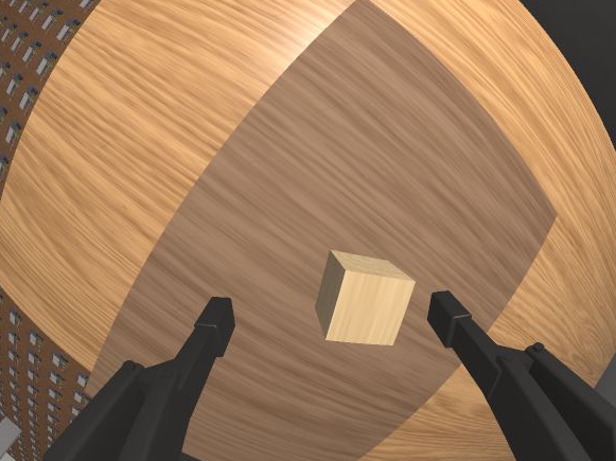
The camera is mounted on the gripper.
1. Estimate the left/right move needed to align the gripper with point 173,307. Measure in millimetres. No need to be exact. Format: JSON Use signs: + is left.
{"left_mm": 112}
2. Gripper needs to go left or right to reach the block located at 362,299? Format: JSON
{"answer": "right"}
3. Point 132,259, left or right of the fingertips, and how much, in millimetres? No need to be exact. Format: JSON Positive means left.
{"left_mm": 140}
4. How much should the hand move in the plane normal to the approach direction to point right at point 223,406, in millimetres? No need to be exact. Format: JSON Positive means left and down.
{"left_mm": 88, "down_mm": 134}
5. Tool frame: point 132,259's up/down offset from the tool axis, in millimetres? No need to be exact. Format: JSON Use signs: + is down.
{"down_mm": -3}
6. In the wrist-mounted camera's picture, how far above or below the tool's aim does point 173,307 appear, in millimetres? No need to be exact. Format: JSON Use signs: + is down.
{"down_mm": 34}
